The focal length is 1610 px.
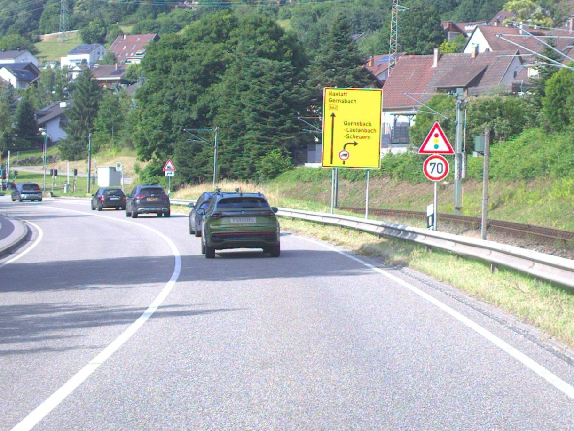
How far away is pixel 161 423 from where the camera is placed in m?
10.2

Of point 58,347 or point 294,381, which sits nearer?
point 294,381

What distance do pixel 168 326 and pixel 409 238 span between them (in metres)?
19.0

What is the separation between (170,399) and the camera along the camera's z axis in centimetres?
1130

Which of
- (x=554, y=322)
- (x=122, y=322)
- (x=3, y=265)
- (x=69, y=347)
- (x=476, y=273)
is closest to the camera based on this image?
(x=69, y=347)

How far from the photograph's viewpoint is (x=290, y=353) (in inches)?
569

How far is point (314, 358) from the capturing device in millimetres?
13900

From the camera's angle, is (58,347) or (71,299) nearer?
(58,347)

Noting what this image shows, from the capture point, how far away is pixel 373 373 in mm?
12690

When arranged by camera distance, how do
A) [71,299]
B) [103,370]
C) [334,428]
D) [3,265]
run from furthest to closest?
[3,265]
[71,299]
[103,370]
[334,428]

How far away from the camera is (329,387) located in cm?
1194

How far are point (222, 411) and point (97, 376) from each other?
2.30 metres

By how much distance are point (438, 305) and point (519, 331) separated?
11.8ft

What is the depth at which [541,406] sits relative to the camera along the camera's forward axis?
10.9 m

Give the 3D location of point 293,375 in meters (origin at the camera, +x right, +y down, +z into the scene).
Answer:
(0.05, 1.25, 12.69)

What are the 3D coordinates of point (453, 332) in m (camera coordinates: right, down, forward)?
(1.69, 1.17, 16.23)

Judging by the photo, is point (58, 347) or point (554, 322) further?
point (554, 322)

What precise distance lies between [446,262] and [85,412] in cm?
1691

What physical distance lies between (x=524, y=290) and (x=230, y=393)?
8.57m

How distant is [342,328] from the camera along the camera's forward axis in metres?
16.7

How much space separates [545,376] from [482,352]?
1802 millimetres

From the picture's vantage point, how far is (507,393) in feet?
37.6

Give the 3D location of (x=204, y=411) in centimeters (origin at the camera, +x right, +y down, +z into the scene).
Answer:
(-55, 130, 1077)
